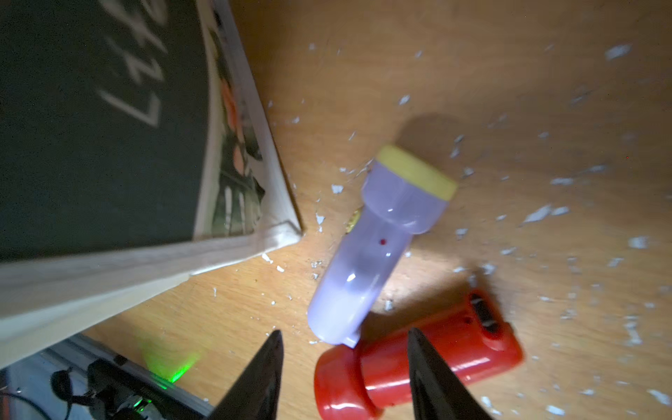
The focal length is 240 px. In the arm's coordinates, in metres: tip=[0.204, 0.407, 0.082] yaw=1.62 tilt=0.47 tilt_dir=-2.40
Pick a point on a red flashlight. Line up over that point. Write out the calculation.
Red flashlight: pixel (463, 343)
Going straight down, the gripper lands at: (368, 298)
Error right in the image: about 0.050 m
Error up in the image: about -0.016 m
Image right, in the arm's axes = (cos(yaw), sin(yaw)) = (cos(1.62), sin(1.62)) = (-0.049, 0.999)
Image up, in the arm's axes = (-sin(yaw), cos(yaw)) = (-0.999, -0.049)
Move = error right * image right + error up * image up = 0.050 * (-0.049, 0.999) + (-0.016) * (-0.999, -0.049) = (0.014, 0.051) m
New position = tip + move = (0.204, 0.407) + (0.014, 0.051) = (0.218, 0.458) m
Distance to move = sqrt(0.014^2 + 0.051^2) = 0.053 m
Lined up already (within 0.02 m)? 0.053 >= 0.02, so no
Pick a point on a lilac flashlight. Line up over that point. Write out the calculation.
Lilac flashlight: pixel (378, 246)
Going straight down, the gripper lands at: (368, 298)
Error right in the image: about 0.005 m
Error up in the image: about 0.030 m
Image right, in the arm's axes = (cos(yaw), sin(yaw)) = (cos(1.62), sin(1.62)) = (-0.049, 0.999)
Image up, in the arm's axes = (-sin(yaw), cos(yaw)) = (-0.999, -0.049)
Move = error right * image right + error up * image up = 0.005 * (-0.049, 0.999) + 0.030 * (-0.999, -0.049) = (-0.030, 0.004) m
New position = tip + move = (0.204, 0.407) + (-0.030, 0.004) = (0.174, 0.411) m
Distance to move = sqrt((-0.030)^2 + 0.004^2) = 0.030 m
Lined up already (within 0.02 m)? 0.030 >= 0.02, so no
